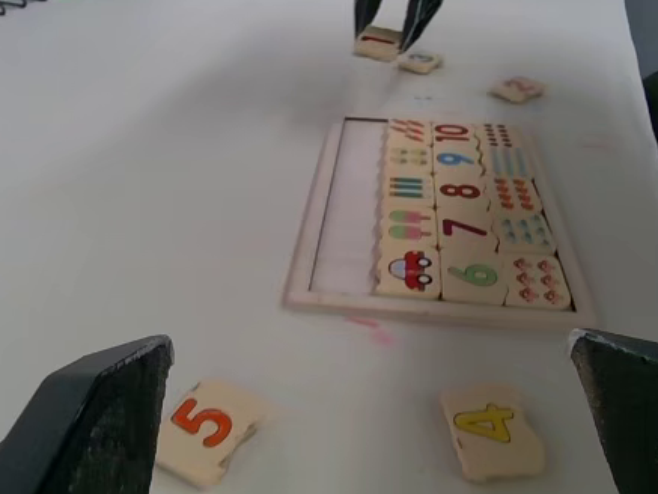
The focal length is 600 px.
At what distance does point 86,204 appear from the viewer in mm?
321

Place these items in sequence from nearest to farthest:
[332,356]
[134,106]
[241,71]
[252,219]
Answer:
[332,356] < [252,219] < [134,106] < [241,71]

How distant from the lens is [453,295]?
257mm

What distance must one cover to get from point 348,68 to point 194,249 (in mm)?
262

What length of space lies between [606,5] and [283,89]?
0.43m

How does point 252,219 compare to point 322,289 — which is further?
point 252,219

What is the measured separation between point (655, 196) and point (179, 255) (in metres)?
0.26

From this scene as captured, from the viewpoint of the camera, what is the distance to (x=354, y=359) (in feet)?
0.76

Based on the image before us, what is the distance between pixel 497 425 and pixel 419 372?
3.8 centimetres

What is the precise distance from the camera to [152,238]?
0.971 feet

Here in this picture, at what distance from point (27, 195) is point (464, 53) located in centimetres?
37.3

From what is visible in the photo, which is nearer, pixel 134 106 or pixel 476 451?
pixel 476 451

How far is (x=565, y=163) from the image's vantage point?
0.37m

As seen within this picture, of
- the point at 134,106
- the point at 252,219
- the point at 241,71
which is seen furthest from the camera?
the point at 241,71

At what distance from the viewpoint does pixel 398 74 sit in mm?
485

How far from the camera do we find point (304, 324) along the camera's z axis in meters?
0.25

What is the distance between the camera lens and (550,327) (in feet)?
0.81

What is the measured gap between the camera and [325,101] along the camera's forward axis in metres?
0.44

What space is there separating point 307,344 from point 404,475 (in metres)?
0.07

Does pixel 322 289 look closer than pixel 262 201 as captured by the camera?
Yes

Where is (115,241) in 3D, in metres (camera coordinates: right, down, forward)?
(-0.106, -0.002, 0.293)

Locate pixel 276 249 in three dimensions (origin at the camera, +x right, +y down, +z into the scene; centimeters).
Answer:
(-2.6, 0.1, 29.1)

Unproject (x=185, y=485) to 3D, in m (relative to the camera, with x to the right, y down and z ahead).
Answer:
(-0.046, 0.076, 0.184)
